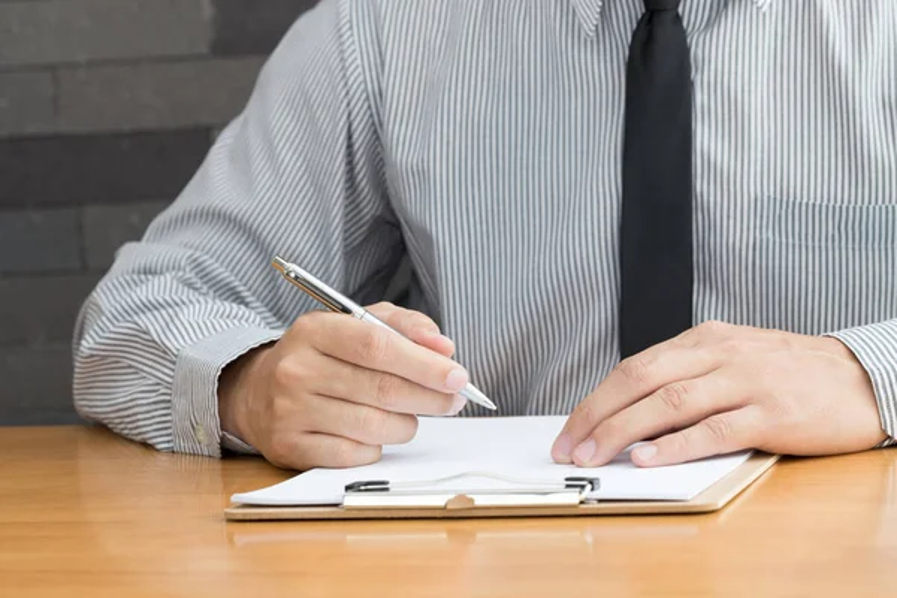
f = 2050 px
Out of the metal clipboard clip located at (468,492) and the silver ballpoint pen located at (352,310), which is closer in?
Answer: The metal clipboard clip
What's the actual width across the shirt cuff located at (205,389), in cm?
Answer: Approx. 6 centimetres
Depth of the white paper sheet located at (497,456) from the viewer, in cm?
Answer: Approx. 100 centimetres
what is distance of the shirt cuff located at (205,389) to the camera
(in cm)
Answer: Approx. 115 centimetres
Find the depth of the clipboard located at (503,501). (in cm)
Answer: Approx. 90 centimetres
